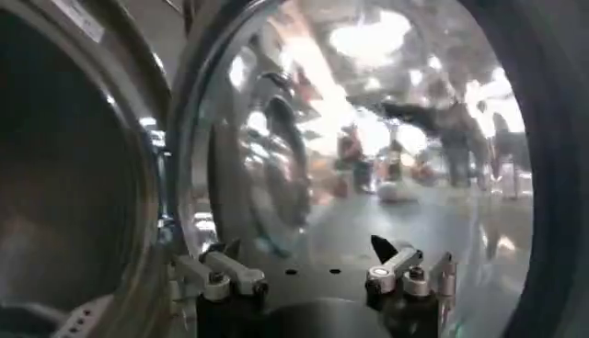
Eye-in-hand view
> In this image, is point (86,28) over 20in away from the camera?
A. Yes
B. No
B
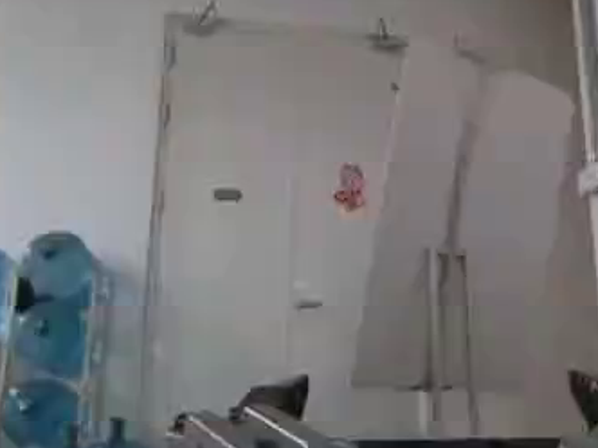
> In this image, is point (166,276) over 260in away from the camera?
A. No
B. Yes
A
